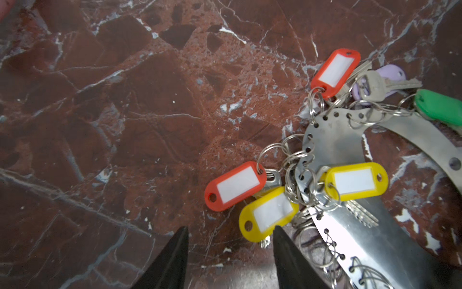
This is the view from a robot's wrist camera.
Query: image from the wrist: is it up or down to get on the keys at pixel (355, 181)
Answer in a sentence.
Result: That's a move up.
Query: how far ahead of the gripper tips is the keys at pixel (355, 181) along its axis
Tell me briefly.
Result: About 3.1 cm, forward only.
Query: Left or right: where is the keys at pixel (355, 181) relative to the jaws? Tell me briefly.
Result: Going by the photo, right.
